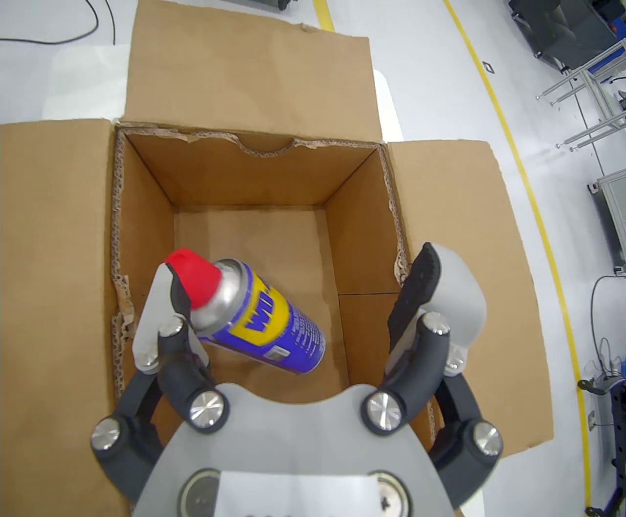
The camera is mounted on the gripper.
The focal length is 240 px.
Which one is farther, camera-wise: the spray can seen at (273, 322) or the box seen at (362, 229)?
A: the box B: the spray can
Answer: A
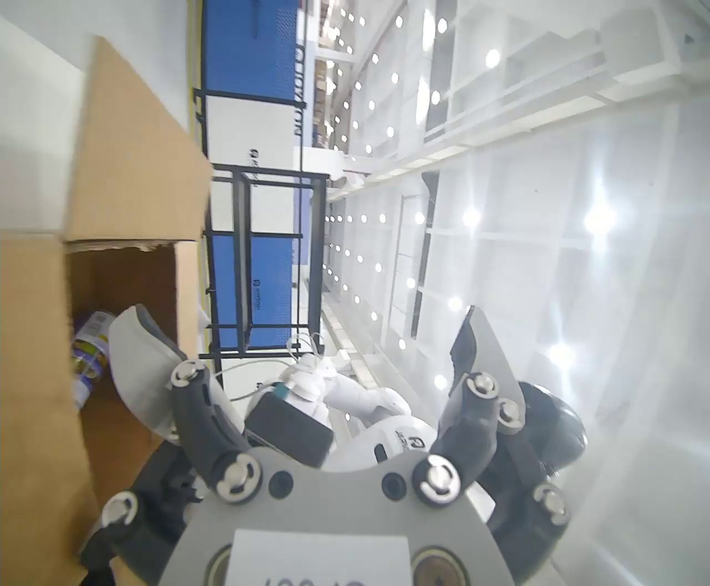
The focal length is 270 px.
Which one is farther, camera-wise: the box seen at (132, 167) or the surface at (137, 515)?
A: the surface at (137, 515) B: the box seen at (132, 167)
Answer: B
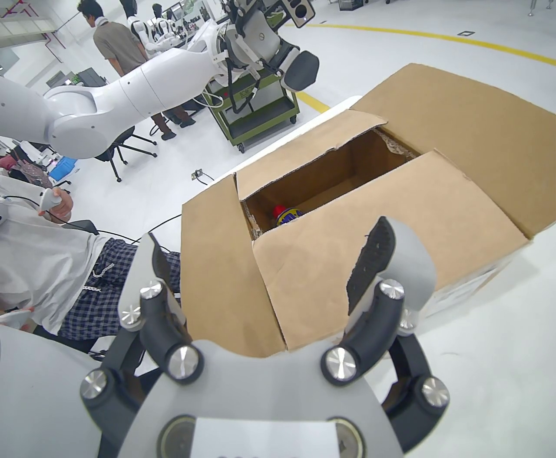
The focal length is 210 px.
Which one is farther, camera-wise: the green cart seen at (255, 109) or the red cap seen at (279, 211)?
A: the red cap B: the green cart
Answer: B
